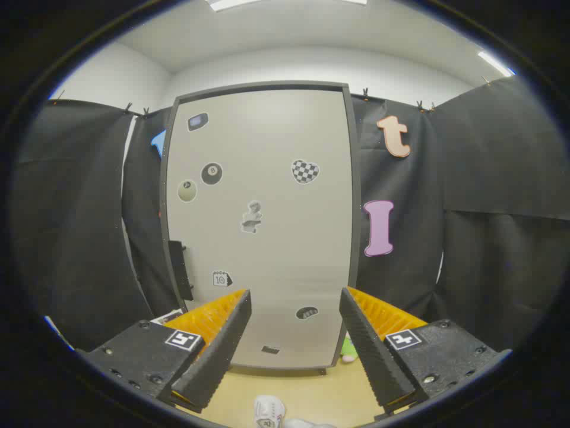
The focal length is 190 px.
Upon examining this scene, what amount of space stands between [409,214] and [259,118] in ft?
3.196

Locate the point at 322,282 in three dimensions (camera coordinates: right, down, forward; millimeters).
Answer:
(70, 146, 333)

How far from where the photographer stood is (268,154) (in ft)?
1.060

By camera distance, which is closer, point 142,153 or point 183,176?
point 183,176

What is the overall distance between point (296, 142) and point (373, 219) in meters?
0.786

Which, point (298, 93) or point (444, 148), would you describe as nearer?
point (298, 93)

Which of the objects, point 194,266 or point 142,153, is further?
point 142,153

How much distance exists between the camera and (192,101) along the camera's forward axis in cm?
32.1

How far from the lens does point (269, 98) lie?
1.031ft

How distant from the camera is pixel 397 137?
0.878 metres

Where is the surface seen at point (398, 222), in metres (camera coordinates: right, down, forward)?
(0.627, 0.049, 0.930)

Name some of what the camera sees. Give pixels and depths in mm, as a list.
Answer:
- dark handle (181, 270): 324 mm
- tall pale shoe cabinet (261, 226): 332 mm

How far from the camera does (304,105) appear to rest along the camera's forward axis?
0.313 meters

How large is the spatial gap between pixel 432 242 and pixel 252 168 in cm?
107.7

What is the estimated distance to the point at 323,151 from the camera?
31.9cm

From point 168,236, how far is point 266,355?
0.405 m

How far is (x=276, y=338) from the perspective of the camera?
0.346 m

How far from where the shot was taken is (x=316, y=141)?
31.8 centimetres
